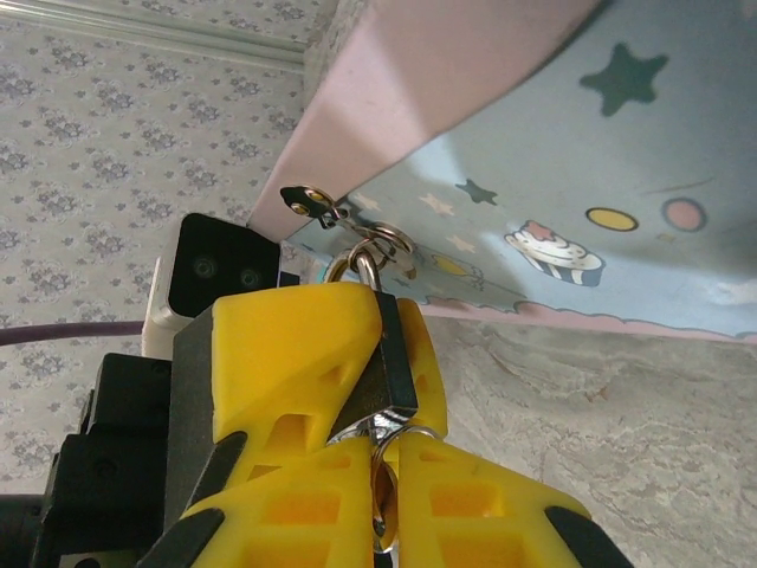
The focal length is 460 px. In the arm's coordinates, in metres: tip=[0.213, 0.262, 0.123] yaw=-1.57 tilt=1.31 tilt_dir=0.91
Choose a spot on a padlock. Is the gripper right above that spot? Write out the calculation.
Padlock: pixel (390, 355)
Spot straight below the gripper: (385, 459)
Gap right in the picture ≈ 0.004 m
Gap up in the picture ≈ 0.021 m
Picture right, in the arm's axes = (cos(yaw), sin(yaw)) = (cos(-1.57), sin(-1.57)) = (0.001, -1.000)
Picture up, in the arm's axes = (-sin(yaw), cos(yaw)) = (1.000, 0.001)
Move = gap right × picture right + gap up × picture up = 0.004 × (0.001, -1.000) + 0.021 × (1.000, 0.001) = (0.021, -0.004) m
New position = tip + move = (0.213, 0.262) + (0.021, -0.004) = (0.234, 0.258) m
Distance to move = √(0.021² + (-0.004)²) = 0.021 m
Lined up (within 0.02 m)? 0.021 ≥ 0.02, so no
